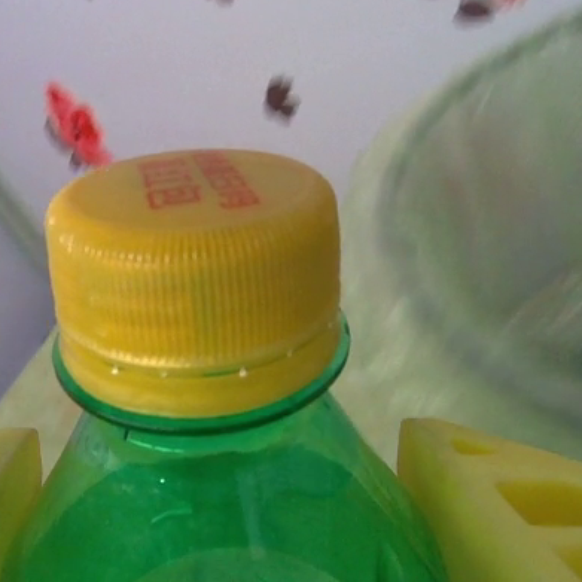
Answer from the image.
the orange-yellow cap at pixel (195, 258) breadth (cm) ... 3.3
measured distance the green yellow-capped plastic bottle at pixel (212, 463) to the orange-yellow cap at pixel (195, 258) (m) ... 0.025
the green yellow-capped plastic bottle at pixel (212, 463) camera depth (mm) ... 65
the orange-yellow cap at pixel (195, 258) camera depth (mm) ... 58
